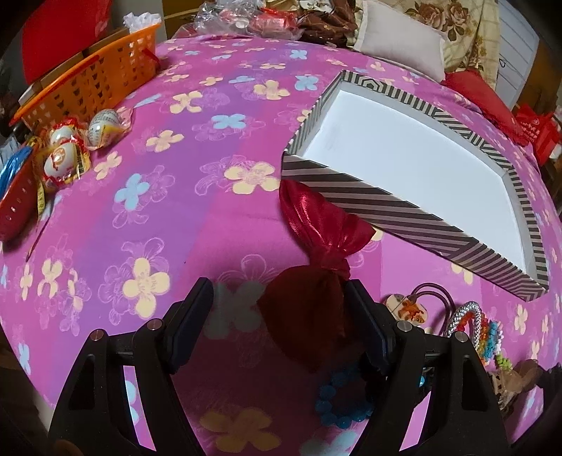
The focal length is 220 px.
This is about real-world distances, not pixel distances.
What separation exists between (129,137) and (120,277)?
0.586 ft

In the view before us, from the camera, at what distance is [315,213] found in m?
0.13

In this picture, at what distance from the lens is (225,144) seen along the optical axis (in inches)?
7.42

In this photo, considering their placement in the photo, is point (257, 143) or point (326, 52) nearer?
point (257, 143)

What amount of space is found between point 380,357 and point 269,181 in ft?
0.47

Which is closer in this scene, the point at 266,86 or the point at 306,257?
the point at 306,257

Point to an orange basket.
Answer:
[88,81]

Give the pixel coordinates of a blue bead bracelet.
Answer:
[337,403]

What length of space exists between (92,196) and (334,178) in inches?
8.69

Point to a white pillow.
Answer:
(400, 53)

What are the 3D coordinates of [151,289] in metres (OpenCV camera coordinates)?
(-0.083, 0.039, 0.120)

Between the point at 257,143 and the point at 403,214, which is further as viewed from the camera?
the point at 257,143

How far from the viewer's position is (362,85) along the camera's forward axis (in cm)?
24.1

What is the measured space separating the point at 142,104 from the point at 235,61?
205 millimetres

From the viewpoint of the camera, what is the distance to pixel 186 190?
0.16 m

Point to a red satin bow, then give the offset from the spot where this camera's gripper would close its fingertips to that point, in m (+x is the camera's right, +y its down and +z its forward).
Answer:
[316,225], offset (0.023, -0.038, -0.005)

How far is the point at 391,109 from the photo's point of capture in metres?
0.24

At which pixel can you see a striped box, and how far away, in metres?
[386,207], 0.126 metres

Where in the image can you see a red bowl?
(14, 210)

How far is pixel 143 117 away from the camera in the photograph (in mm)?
213

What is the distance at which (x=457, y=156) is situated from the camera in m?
0.21

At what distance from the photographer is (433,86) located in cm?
35.4

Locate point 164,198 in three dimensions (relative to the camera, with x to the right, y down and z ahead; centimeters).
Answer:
(-9.1, -2.6, 15.6)
